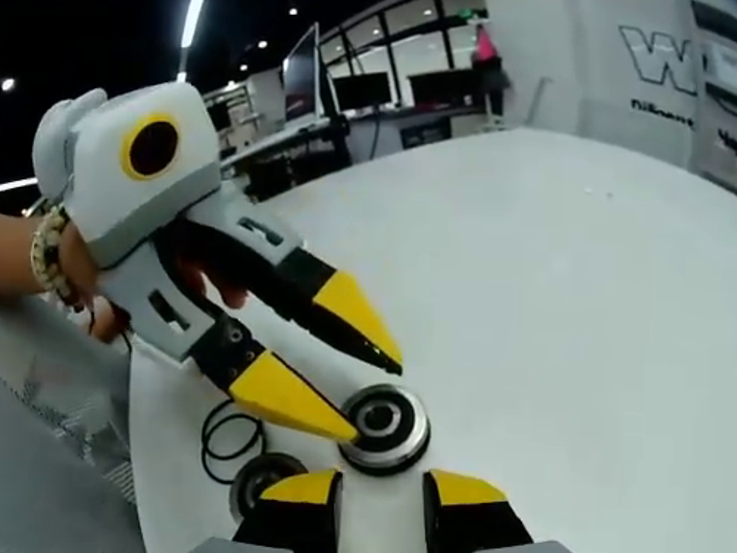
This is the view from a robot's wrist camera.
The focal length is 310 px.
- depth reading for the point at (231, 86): 414 cm
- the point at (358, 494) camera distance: 11 cm
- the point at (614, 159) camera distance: 52 cm
